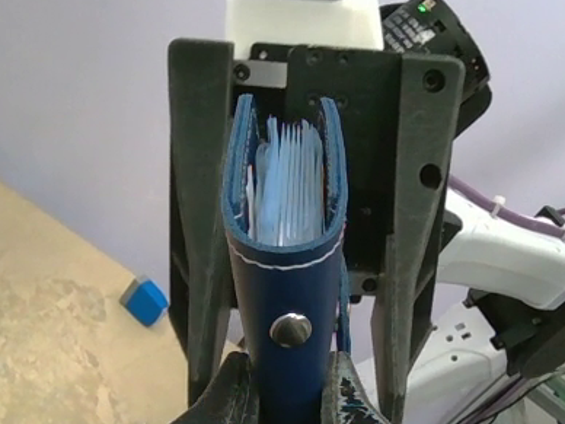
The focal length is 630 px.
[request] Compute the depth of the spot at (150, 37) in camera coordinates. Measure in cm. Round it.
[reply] Around 76 cm.
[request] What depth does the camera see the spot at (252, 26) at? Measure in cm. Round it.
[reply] The spot at (252, 26) sits about 24 cm away.
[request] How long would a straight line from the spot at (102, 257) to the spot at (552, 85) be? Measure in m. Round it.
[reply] Estimated: 0.60 m.
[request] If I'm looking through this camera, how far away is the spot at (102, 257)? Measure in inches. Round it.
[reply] It's about 32 in away.
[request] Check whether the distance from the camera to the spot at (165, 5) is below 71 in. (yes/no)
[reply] yes
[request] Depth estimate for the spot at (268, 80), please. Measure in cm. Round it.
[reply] 23 cm or so.
